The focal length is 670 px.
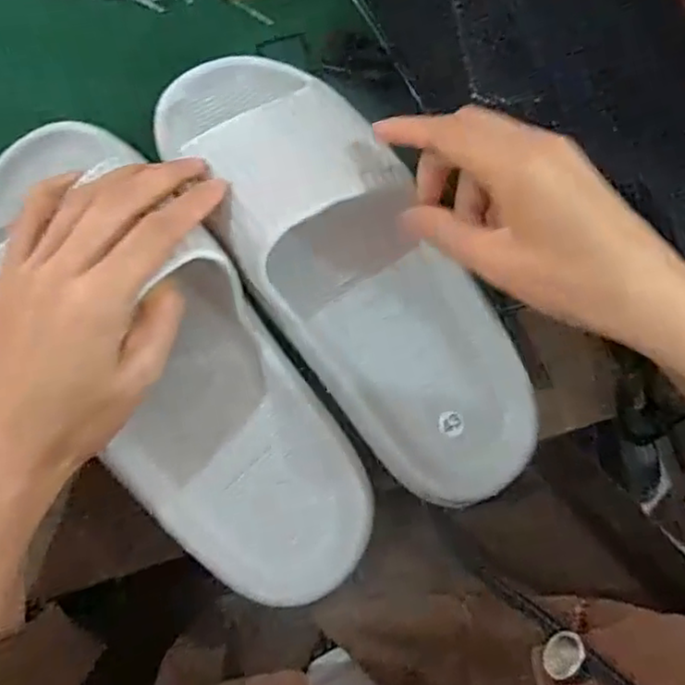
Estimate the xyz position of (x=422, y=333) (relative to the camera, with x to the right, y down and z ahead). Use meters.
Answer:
(0.041, -0.009, 0.361)

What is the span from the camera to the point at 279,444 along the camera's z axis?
0.349 meters

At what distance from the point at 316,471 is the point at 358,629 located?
0.067 metres

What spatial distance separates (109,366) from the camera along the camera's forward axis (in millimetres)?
283

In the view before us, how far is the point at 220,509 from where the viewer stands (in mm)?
343

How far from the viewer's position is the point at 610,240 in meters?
0.267

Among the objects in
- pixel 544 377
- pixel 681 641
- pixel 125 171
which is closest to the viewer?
pixel 681 641

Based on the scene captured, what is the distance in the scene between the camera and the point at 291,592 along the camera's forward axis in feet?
1.107

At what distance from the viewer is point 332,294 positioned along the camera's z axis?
14.08 inches

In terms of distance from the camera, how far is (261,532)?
1.125 ft

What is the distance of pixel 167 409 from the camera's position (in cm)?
34.4

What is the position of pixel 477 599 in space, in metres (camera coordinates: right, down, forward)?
(0.057, 0.105, 0.320)

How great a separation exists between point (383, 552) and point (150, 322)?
0.165 metres

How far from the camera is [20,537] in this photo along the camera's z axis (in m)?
0.285

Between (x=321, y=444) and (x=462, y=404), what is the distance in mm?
75

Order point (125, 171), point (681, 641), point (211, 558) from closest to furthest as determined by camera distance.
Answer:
point (681, 641) → point (125, 171) → point (211, 558)

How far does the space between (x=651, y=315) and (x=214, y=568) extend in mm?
223

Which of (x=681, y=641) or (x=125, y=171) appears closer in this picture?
(x=681, y=641)

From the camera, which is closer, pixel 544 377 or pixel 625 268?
pixel 625 268

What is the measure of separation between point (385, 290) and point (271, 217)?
0.080m

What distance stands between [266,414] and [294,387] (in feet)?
0.062

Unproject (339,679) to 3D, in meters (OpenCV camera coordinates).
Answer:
(-0.002, 0.147, 0.346)

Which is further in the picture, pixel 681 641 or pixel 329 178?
pixel 329 178
